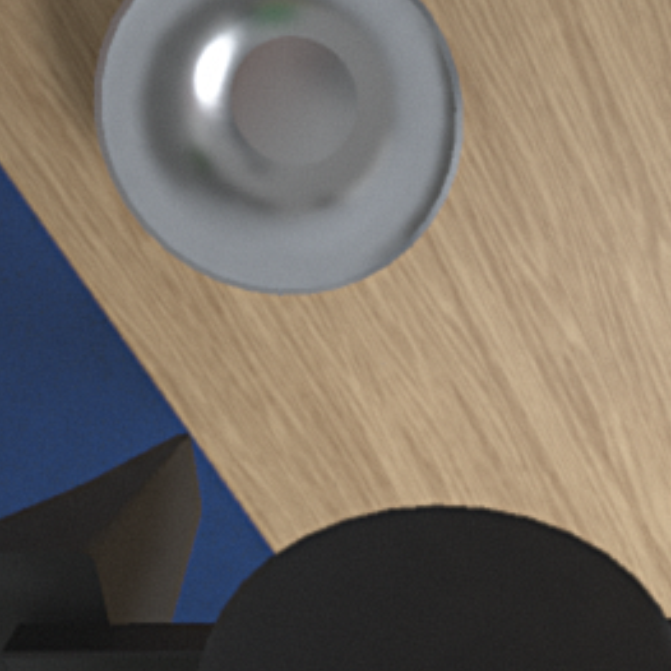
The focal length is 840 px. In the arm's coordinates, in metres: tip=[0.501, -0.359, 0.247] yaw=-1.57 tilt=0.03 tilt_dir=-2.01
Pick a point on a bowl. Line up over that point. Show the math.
Bowl: pixel (279, 110)
Where the gripper would land: (413, 158)
Offset right in the image ≈ -0.060 m
Offset up in the image ≈ 0.020 m
Image right, in the arm's axes = (cos(yaw), sin(yaw)) = (cos(-1.57), sin(-1.57)) = (0.001, -1.000)
Image up, in the arm's axes = (-sin(yaw), cos(yaw)) = (1.000, 0.001)
Move = offset right × image right + offset up × image up = -0.060 × (0.001, -1.000) + 0.020 × (1.000, 0.001) = (0.020, 0.060) m
Target = tip + move = (0.501, -0.359) + (0.020, 0.060) = (0.521, -0.299) m
Distance to move = √(0.020² + 0.060²) = 0.063 m
Lined up before the move (within 0.02 m)? 0.063 ≥ 0.02, so no
